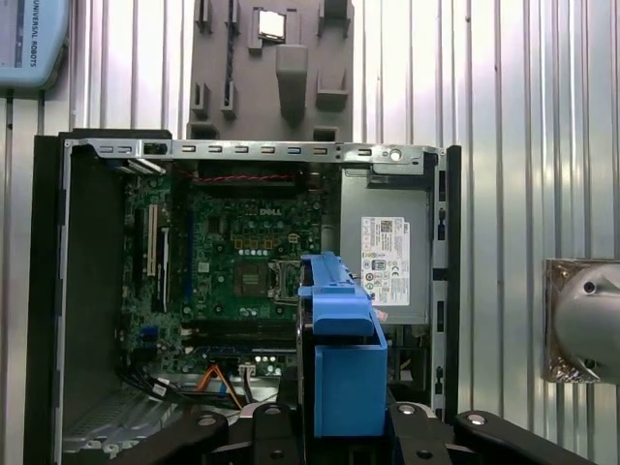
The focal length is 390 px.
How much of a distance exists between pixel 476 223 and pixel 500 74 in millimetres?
205

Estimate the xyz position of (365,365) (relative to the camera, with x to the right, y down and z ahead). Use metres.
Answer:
(0.017, 0.037, 0.111)

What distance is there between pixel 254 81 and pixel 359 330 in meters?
0.449

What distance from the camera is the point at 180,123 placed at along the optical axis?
0.497 m

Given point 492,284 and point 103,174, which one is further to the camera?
point 492,284

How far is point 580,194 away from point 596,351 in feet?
0.669

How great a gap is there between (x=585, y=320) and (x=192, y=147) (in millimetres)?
478

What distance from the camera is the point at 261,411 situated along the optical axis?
0.369 feet

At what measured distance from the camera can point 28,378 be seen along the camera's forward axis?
311mm

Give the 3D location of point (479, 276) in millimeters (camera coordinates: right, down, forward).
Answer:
(224, 52, 501)

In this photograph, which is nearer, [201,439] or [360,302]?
[201,439]

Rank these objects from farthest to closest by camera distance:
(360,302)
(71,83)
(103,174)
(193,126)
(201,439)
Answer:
(71,83)
(193,126)
(103,174)
(360,302)
(201,439)

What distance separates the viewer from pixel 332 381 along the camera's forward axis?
0.364 feet

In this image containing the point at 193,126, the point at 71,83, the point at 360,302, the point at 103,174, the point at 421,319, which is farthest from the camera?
the point at 71,83

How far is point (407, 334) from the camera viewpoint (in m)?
0.458

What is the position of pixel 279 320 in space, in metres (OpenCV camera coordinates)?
(-0.034, 0.102, 0.470)

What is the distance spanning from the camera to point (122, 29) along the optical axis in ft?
1.635

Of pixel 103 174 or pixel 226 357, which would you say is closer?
pixel 103 174

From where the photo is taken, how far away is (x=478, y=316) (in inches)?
19.68

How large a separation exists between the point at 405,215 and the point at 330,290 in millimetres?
226

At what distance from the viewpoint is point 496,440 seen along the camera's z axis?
100 mm

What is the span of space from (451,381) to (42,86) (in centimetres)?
56.6

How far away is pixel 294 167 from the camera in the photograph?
343mm
